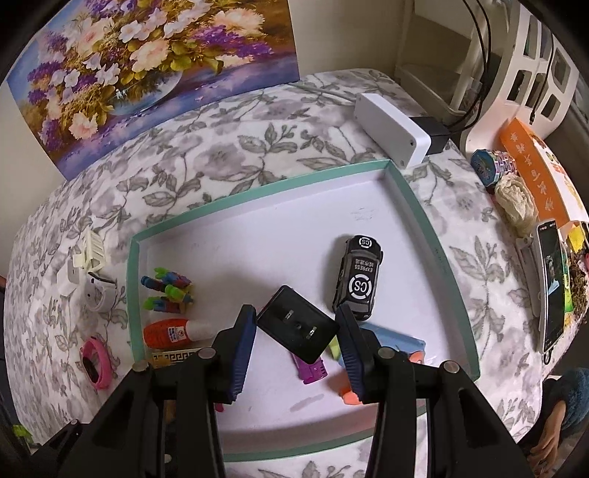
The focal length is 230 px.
distance camera the black adapter located at x=298, y=329
Answer in cm.
around 11.1 centimetres
how far away is pixel x=122, y=157 from the camera in this shot
Answer in cm.
around 31.5 centimetres
does pixel x=130, y=242 sit further than 34 centimetres away from the lens
Return a boolean.
false
Out of pixel x=437, y=191 and pixel x=320, y=71, which is closer in?
pixel x=437, y=191
